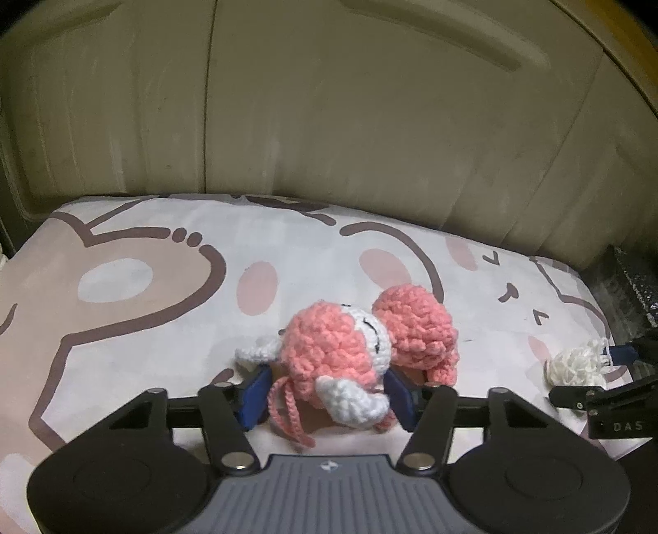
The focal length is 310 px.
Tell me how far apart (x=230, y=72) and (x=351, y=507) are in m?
0.277

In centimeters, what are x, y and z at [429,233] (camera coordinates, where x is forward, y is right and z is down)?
(30.1, 10.5, -6.9)

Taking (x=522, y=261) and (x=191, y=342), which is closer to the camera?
(x=191, y=342)

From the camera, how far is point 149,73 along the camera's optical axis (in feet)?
0.568

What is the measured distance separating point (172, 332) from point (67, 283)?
114 millimetres

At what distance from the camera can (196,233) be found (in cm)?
23.5

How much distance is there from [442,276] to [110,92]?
0.356m

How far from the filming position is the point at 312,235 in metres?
0.257

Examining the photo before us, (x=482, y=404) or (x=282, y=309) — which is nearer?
(x=482, y=404)

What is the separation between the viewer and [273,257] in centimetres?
23.4

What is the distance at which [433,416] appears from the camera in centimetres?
8.2

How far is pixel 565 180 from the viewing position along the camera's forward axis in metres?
0.261

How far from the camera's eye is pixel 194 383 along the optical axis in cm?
15.9

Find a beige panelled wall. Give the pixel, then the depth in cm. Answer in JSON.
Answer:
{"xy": [329, 103], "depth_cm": 21.8}

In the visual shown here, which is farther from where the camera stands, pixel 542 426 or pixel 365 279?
pixel 365 279

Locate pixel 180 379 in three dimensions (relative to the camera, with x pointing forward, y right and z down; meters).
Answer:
(0.159, -0.085, 0.046)

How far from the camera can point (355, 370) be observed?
0.414ft

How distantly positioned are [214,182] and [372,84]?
6.83 inches

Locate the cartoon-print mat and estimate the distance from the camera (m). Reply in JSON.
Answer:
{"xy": [165, 295], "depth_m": 0.193}
